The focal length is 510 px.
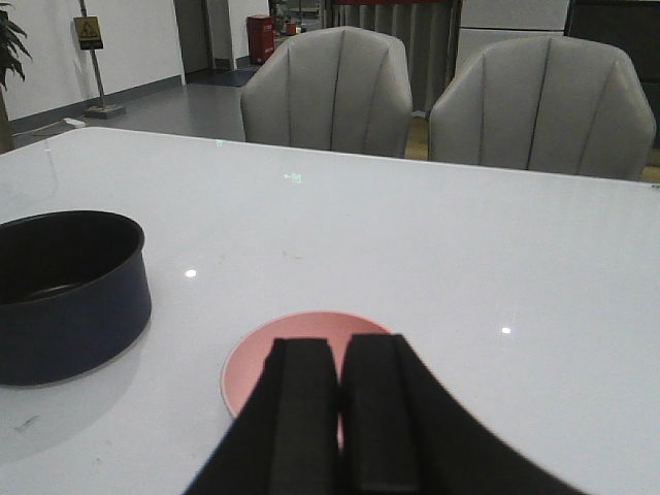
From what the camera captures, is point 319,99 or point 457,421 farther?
point 319,99

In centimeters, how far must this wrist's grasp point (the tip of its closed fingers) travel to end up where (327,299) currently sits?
40.9

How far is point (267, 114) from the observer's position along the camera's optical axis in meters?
1.39

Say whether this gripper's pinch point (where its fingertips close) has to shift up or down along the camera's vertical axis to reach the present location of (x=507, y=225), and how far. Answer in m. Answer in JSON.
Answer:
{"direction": "up", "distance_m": 0.046}

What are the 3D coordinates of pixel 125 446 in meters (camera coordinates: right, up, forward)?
(-0.143, -0.150, 0.364)

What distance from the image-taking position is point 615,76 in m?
1.09

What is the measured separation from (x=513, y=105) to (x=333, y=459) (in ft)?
4.13

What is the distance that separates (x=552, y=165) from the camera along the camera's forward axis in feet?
3.92

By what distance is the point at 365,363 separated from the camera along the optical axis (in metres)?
0.10

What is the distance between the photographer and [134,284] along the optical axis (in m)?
0.44

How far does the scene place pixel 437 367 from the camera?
1.422ft

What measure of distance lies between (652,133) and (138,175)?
982 millimetres

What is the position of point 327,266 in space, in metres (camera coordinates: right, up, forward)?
(0.000, -0.036, 0.583)

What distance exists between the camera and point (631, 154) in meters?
1.05

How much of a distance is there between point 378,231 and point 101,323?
0.36m

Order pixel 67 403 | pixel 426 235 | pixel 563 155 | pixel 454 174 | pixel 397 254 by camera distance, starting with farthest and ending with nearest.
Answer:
pixel 563 155 → pixel 454 174 → pixel 426 235 → pixel 397 254 → pixel 67 403

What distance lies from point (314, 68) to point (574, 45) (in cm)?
63.9

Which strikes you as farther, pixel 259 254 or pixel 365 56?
pixel 365 56

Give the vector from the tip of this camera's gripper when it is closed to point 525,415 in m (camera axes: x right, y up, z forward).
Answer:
(0.147, -0.104, 0.270)

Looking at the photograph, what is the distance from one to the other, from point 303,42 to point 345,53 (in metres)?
0.12

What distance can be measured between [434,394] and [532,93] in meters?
1.25

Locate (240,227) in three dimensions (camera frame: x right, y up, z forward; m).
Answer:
(-0.115, 0.011, 0.674)

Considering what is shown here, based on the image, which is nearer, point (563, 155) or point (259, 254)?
point (259, 254)

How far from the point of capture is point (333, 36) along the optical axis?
1393mm

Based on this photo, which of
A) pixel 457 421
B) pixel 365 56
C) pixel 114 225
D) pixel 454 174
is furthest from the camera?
pixel 365 56

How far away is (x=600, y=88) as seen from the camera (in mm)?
1113

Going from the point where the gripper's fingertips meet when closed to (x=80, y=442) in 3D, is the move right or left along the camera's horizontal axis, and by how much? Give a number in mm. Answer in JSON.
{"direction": "left", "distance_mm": 179}
